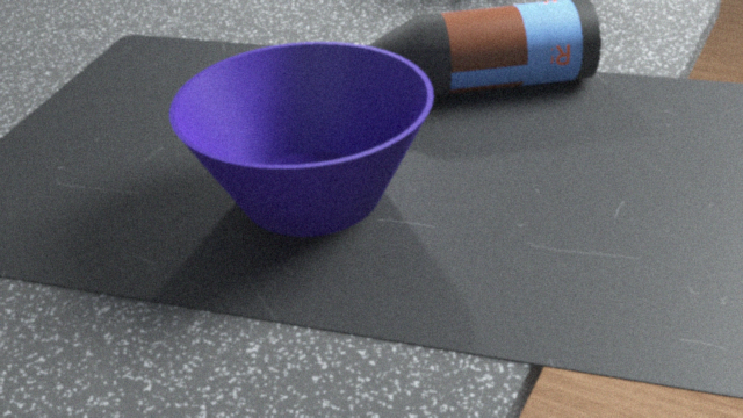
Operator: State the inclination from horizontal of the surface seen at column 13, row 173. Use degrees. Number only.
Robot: 0
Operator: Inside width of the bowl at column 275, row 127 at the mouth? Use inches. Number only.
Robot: 6.3
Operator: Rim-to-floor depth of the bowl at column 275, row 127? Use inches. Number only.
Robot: 2.7
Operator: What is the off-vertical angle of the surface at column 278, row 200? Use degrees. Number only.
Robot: 26
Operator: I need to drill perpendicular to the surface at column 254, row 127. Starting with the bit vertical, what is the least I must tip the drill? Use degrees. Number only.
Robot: 64
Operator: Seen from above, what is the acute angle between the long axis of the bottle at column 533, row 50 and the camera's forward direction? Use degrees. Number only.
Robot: 84
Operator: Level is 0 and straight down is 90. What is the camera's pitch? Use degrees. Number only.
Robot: 35
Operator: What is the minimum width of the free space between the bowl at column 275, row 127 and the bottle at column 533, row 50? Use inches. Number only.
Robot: 2.1
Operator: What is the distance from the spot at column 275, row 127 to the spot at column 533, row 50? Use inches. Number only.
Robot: 8.2
